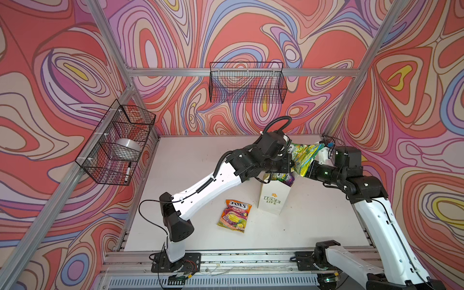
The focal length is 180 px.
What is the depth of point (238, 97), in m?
1.069
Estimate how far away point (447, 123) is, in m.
0.553
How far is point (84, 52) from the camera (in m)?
0.678
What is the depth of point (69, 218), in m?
0.601
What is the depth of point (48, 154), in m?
0.535
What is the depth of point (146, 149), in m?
1.159
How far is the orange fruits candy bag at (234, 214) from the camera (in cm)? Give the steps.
Physical size: about 12.6 cm
Edges: (222, 211), (247, 218)
Size in the image = sqrt((247 - 222)^2 + (218 - 211)^2) = 26 px
Distance = focal length * physical size / size in the image = 180 * 12.6 / 26 = 87.2 cm
